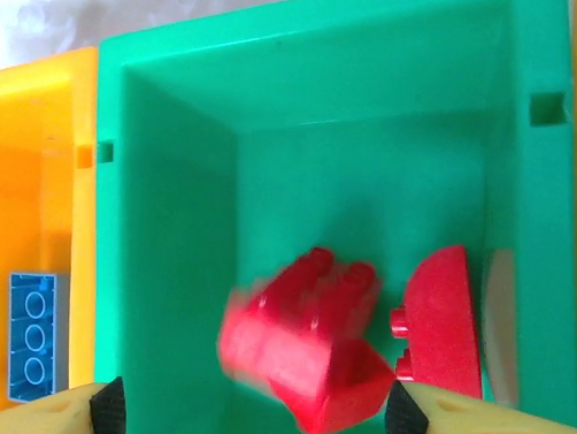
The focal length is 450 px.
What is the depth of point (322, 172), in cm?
18.7
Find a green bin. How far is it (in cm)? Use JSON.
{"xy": [171, 183], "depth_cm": 15.6}
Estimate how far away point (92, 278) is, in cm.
13.9
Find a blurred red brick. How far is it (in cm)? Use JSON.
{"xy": [304, 350], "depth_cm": 13.0}
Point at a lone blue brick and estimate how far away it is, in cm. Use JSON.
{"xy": [31, 336], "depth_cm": 22.2}
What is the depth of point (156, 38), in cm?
13.1
